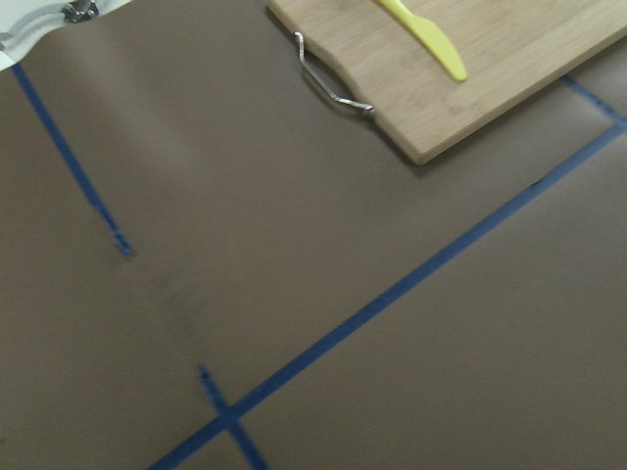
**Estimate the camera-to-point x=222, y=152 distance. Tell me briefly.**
Approximately 40.9 centimeters.

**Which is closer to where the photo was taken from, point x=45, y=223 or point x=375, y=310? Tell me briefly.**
Point x=375, y=310 is closest.

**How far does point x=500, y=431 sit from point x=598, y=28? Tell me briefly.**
The distance is about 34.8 centimeters.

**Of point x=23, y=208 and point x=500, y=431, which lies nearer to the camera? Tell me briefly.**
Point x=500, y=431, it seems.

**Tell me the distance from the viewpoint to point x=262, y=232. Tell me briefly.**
Roughly 37.7 centimeters from the viewpoint.

